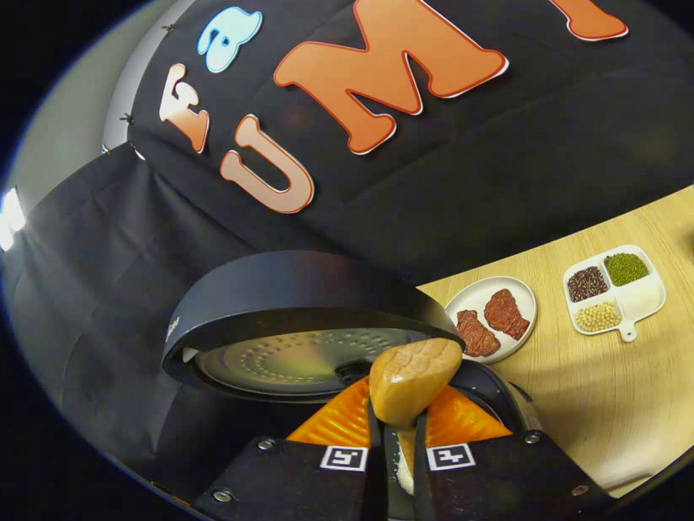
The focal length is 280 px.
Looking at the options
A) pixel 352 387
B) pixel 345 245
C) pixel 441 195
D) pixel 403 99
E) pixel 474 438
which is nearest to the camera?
pixel 474 438

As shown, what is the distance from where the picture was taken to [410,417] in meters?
0.094

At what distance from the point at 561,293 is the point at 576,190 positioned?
0.754 ft

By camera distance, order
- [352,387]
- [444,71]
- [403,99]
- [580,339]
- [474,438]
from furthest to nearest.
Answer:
[403,99], [444,71], [580,339], [352,387], [474,438]

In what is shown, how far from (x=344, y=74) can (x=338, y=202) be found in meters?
0.326

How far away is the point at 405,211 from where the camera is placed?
0.560m

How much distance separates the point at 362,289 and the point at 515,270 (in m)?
0.482

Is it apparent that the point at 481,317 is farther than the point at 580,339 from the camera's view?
Yes

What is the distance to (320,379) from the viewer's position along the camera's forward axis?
0.253m

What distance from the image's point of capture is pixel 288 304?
0.339 ft

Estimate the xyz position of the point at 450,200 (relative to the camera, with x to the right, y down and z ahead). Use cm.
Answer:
(20.5, -13.7, 49.7)

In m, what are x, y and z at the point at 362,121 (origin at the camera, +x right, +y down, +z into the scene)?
(0.018, -0.289, 0.434)

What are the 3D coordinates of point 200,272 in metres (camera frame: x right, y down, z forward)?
(-0.478, 0.047, 0.774)

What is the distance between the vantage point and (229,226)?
0.852m

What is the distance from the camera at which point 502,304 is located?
16.42 inches

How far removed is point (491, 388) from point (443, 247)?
1.512 feet

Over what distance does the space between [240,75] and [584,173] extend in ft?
2.426

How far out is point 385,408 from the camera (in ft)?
0.308

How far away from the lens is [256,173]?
24.81 inches

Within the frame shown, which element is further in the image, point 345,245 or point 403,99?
point 345,245

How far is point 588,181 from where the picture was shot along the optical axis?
0.323 m

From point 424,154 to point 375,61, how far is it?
8.76 inches

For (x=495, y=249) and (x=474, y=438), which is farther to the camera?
(x=495, y=249)
